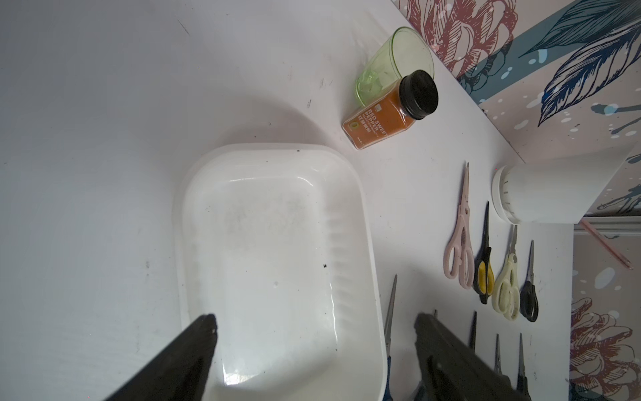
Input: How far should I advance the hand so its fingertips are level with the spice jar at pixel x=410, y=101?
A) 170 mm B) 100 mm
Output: A
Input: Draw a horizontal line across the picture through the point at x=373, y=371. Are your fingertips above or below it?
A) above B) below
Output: A
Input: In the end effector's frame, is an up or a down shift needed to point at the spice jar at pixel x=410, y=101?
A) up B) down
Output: A
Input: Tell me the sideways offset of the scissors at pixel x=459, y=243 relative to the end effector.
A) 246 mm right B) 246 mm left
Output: A
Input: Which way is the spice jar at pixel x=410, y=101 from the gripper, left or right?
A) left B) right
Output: B
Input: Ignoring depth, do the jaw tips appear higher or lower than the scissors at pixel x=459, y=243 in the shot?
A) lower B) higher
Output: A
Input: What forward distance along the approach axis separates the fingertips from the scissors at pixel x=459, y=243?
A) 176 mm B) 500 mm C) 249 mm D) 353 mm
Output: C
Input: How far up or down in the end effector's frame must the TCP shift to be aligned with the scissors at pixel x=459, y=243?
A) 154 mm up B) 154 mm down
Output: B
